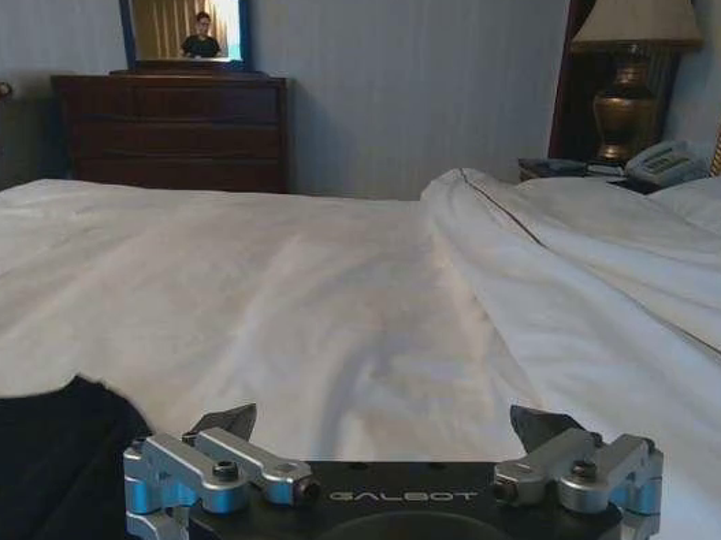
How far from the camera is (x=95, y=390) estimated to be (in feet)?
1.575

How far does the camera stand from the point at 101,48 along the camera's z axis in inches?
117.43

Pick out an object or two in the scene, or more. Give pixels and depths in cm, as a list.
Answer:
- shirt [10, 501]: 37.2 cm

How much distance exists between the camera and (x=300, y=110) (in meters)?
3.141

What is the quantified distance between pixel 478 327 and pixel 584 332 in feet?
0.574

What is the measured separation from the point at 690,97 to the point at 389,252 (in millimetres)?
1599

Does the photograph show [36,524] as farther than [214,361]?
No

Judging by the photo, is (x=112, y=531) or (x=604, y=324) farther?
(x=604, y=324)

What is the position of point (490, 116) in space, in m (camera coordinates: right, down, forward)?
(0.760, -0.896, 3.169)

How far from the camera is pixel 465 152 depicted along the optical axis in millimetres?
3239

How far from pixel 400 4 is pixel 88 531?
3.106 m

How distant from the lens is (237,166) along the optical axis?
2.775 metres

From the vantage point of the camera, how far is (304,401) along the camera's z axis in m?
0.496

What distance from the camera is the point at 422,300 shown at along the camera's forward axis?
77.0cm

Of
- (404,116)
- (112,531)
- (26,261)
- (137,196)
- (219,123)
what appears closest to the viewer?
(112,531)

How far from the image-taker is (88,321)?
66.4 cm

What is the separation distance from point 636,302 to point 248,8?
2939 mm

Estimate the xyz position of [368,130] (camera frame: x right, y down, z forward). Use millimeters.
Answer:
(49, -820, 3188)
